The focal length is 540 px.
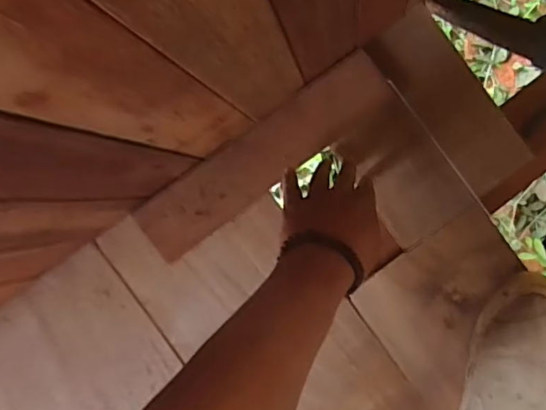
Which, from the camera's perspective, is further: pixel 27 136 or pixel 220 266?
pixel 220 266

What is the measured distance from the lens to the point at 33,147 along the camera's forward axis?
1.048ft

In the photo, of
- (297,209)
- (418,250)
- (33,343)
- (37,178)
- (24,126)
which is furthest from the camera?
(33,343)

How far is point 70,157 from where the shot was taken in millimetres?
359

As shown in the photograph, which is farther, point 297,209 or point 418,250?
point 418,250

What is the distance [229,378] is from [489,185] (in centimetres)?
37.5

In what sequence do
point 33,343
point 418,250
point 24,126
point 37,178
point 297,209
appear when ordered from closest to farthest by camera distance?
point 24,126, point 37,178, point 297,209, point 418,250, point 33,343

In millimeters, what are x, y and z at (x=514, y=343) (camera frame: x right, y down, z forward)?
(238, 138, 507)

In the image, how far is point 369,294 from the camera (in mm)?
571

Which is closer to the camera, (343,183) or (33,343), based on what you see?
(343,183)

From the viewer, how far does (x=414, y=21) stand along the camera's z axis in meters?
0.555

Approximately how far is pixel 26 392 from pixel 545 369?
51.9cm

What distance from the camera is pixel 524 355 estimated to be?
50.5 cm

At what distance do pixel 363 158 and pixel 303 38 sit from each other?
0.180 meters

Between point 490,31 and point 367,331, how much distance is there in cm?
32.7

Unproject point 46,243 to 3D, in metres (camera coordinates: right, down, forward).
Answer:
(-0.182, 0.030, 0.508)

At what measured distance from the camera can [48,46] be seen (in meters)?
0.237

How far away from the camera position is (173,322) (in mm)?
600

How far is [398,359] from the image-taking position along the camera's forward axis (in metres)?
0.566

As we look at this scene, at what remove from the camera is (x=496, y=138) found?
554 mm

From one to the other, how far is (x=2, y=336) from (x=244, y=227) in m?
0.261

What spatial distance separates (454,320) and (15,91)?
1.502 ft

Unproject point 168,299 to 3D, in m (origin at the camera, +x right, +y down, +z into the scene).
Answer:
(-0.100, 0.095, 0.602)
